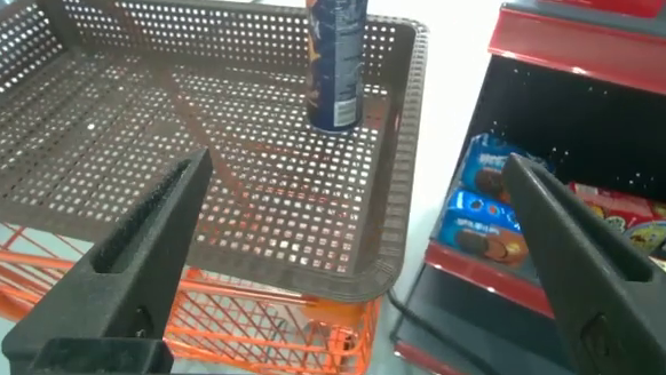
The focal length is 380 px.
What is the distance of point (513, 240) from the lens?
54.5 cm

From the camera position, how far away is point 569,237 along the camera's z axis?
0.312 feet

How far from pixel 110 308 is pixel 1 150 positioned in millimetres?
460

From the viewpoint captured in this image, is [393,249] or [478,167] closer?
[393,249]

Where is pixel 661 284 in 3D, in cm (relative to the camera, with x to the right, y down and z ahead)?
(7.0, 2.0, 8.0)

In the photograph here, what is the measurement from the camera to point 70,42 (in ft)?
1.708

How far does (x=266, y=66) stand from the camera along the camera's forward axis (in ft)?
1.615

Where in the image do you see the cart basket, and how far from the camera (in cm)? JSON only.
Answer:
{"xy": [402, 146], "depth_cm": 29.7}

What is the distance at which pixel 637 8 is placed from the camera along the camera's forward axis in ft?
1.019

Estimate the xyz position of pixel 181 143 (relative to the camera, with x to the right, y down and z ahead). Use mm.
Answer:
(-165, -48, 406)

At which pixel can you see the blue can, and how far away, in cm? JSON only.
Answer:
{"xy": [337, 49], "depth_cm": 32.9}

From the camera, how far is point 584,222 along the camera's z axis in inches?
3.85

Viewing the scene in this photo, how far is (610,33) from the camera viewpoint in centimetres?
30.7

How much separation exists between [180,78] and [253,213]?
248 mm

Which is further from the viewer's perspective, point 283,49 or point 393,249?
point 283,49

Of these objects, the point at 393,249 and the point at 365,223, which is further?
the point at 365,223

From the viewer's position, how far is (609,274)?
82mm

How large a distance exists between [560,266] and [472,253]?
534 mm

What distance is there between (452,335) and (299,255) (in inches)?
27.46
